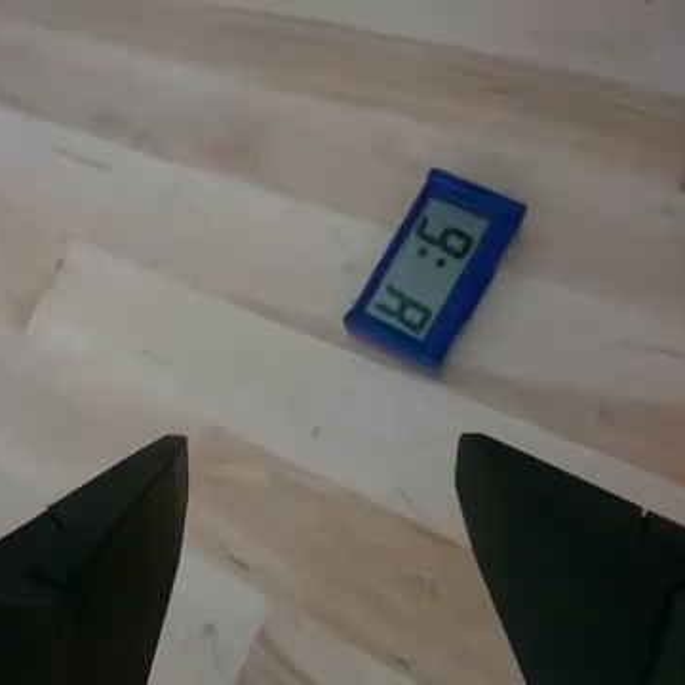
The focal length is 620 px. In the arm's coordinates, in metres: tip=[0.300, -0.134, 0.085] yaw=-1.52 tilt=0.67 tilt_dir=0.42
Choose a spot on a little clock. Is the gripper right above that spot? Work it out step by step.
Little clock: pixel (434, 267)
Where the gripper would land: (385, 483)
Offset right in the image ≈ 0.021 m
Offset up in the image ≈ 0.067 m
Image right, in the arm's axes = (cos(yaw), sin(yaw)) = (cos(-1.52), sin(-1.52)) = (0.051, -0.999)
Image up, in the arm's axes = (-sin(yaw), cos(yaw)) = (0.999, 0.051)
Move = offset right × image right + offset up × image up = 0.021 × (0.051, -0.999) + 0.067 × (0.999, 0.051) = (0.068, -0.018) m
New position = tip + move = (0.300, -0.134) + (0.068, -0.018) = (0.368, -0.152) m
Distance to move = √(0.068² + (-0.018)²) = 0.070 m
Lined up (within 0.02 m)? 0.070 ≥ 0.02, so no
